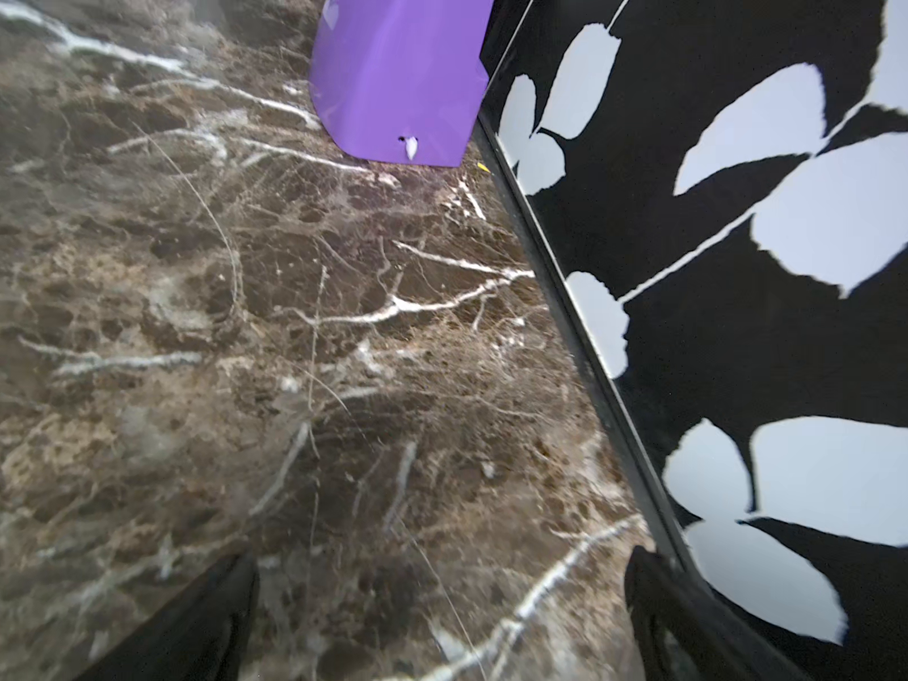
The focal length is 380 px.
how to center the jaws on the purple wedge at (399, 77)? left or right, up or down, how much
A rough figure will do.
Left: 3 cm; up: 12 cm.

